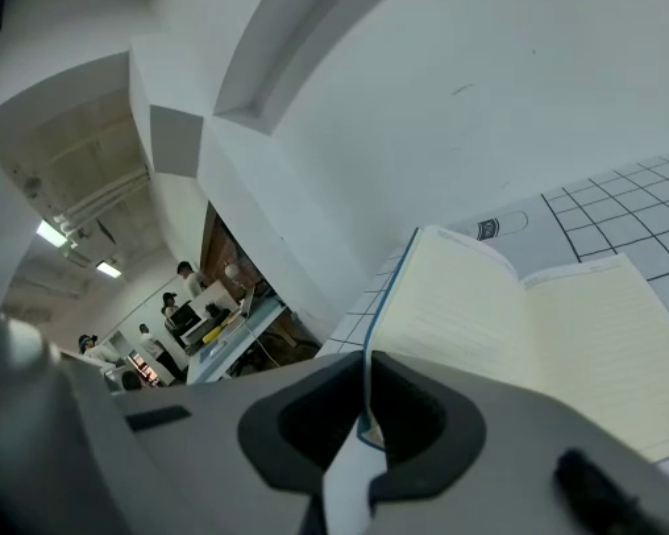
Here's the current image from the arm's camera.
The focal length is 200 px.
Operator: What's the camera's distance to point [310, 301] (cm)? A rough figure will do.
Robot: 78 cm from the camera.
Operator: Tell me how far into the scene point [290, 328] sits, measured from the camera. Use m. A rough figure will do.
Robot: Approximately 1.99 m.
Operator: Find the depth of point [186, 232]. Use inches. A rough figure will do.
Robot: 75 in.
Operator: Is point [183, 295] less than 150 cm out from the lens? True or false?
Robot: false
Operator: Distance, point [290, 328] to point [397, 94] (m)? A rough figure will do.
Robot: 2.02 m
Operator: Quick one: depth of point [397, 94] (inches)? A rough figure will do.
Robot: Point [397, 94] sits about 14 in away.
